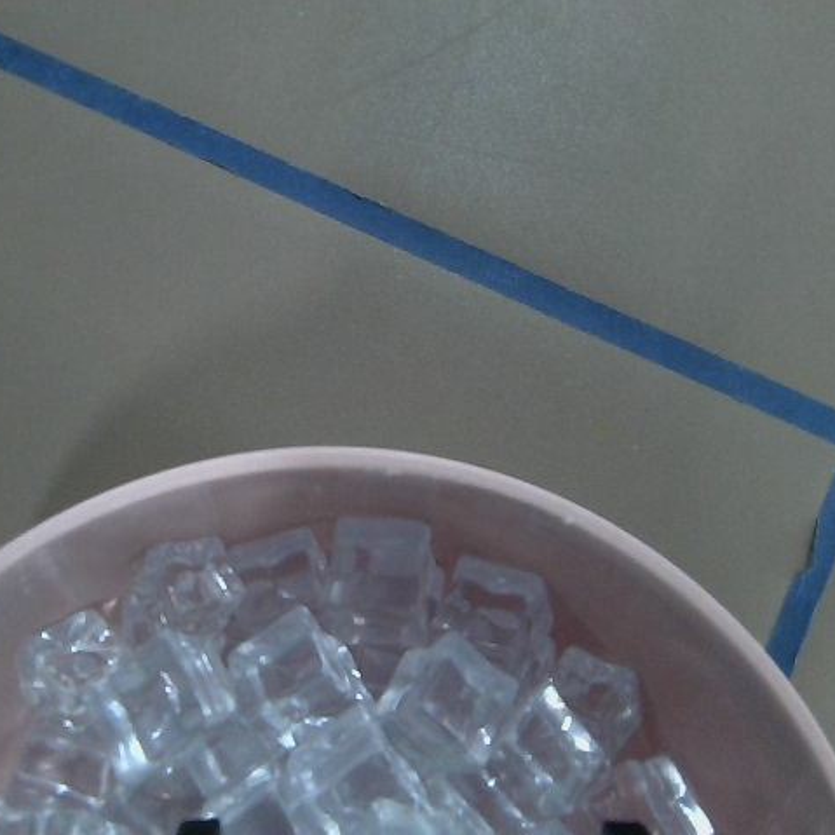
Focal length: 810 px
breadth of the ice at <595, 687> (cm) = 1.6
